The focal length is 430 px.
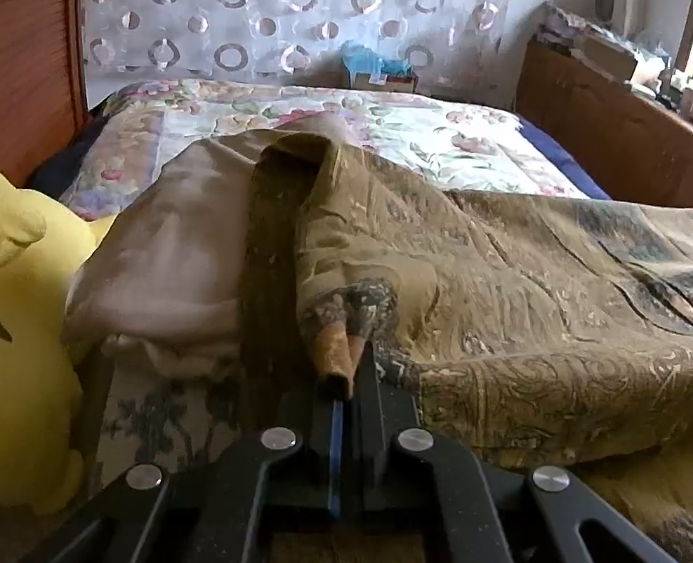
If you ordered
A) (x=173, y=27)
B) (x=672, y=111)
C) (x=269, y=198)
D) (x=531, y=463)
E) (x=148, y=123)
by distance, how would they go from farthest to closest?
(x=173, y=27) > (x=672, y=111) > (x=148, y=123) > (x=269, y=198) > (x=531, y=463)

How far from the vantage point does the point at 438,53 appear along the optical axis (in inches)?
73.76

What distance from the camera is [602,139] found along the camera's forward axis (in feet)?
5.16

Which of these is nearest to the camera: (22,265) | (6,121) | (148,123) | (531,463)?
(531,463)

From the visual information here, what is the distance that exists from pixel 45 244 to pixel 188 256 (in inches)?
10.04

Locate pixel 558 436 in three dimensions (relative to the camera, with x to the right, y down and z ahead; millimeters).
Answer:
(75, 56, 134)

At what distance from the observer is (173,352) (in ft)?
0.64

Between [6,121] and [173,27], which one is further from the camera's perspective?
[173,27]

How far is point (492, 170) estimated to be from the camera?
3.453 ft

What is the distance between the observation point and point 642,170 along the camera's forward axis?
1392 mm

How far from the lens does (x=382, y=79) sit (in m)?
1.73

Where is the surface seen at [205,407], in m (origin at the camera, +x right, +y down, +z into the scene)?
(-0.066, 0.060, 0.192)

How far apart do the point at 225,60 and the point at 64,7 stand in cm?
108.3

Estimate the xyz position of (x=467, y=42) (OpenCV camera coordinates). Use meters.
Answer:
(0.603, -1.167, 1.848)

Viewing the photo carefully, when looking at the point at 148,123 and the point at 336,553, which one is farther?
the point at 148,123

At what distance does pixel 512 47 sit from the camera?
1.90 m

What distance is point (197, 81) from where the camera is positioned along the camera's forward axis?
117.5 cm

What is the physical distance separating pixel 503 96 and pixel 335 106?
1313mm

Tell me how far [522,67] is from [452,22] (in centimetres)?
50.1

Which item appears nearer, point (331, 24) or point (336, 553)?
point (336, 553)

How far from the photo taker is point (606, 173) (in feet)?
5.16

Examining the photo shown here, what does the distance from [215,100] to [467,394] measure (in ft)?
4.00

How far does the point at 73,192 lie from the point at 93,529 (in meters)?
0.73
